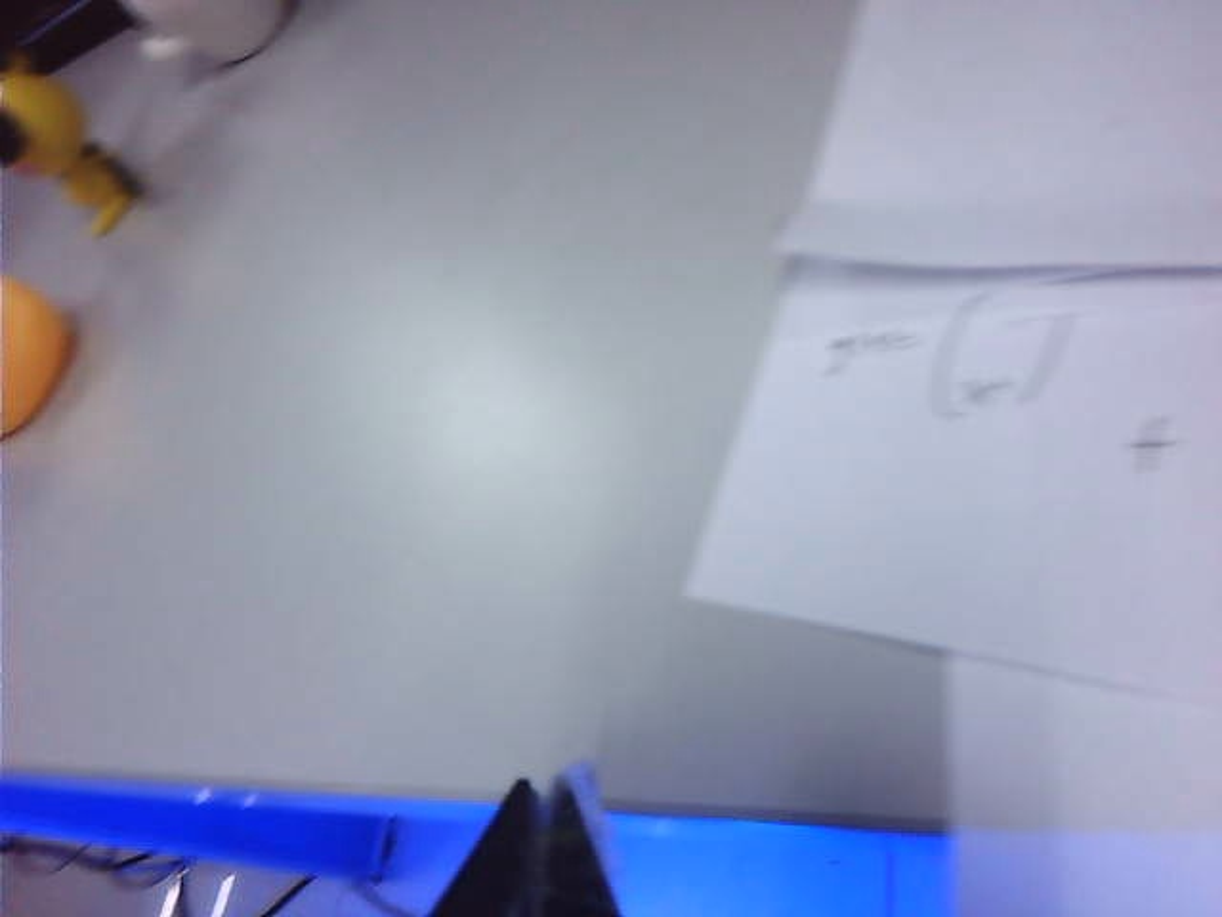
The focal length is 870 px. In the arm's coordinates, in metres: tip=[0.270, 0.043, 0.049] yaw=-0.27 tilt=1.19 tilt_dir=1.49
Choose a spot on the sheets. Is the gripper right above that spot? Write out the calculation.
Sheets: pixel (1012, 419)
Where the gripper would land: (677, 856)
Gap right in the image ≈ 0.058 m
Gap up in the image ≈ 0.057 m
Image right, in the arm's axes = (cos(yaw), sin(yaw)) = (cos(-0.27), sin(-0.27)) = (0.964, -0.267)
Image up, in the arm's axes = (-sin(yaw), cos(yaw)) = (0.267, 0.964)
Move = gap right × image right + gap up × image up = 0.058 × (0.964, -0.267) + 0.057 × (0.267, 0.964) = (0.071, 0.039) m
Goal = tip + move = (0.270, 0.043) + (0.071, 0.039) = (0.341, 0.082) m
Distance to move = √(0.071² + 0.039²) = 0.081 m
Lined up (within 0.02 m)? 0.081 ≥ 0.02, so no
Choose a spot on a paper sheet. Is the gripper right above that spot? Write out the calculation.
Paper sheet: pixel (1012, 381)
Where the gripper would land: (677, 856)
Gap right in the image ≈ 0.059 m
Gap up in the image ≈ 0.064 m
Image right, in the arm's axes = (cos(yaw), sin(yaw)) = (cos(-0.27), sin(-0.27)) = (0.964, -0.267)
Image up, in the arm's axes = (-sin(yaw), cos(yaw)) = (0.267, 0.964)
Move = gap right × image right + gap up × image up = 0.059 × (0.964, -0.267) + 0.064 × (0.267, 0.964) = (0.074, 0.046) m
Goal = tip + move = (0.270, 0.043) + (0.074, 0.046) = (0.344, 0.089) m
Distance to move = √(0.074² + 0.046²) = 0.087 m
Lined up (within 0.02 m)? 0.087 ≥ 0.02, so no
